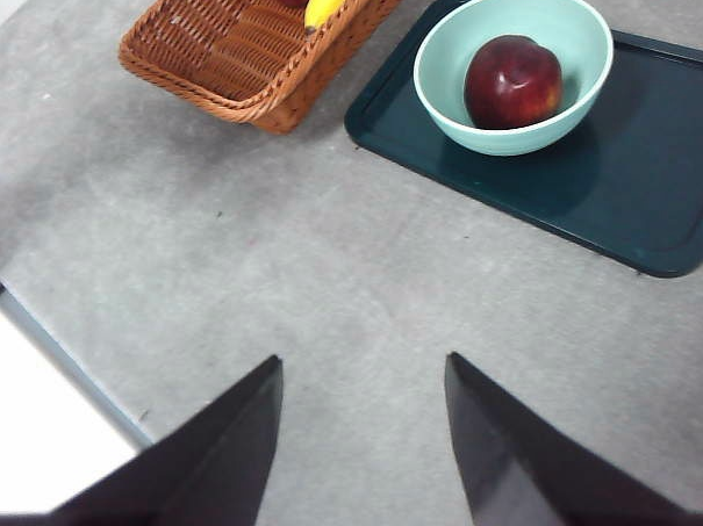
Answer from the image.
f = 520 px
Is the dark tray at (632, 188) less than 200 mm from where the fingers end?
No
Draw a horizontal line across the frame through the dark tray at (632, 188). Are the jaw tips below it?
Yes
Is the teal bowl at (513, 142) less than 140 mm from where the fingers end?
No
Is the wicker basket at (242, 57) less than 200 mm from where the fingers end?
No
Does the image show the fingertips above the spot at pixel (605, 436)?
Yes
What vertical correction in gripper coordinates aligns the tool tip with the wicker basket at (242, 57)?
Up 59 mm
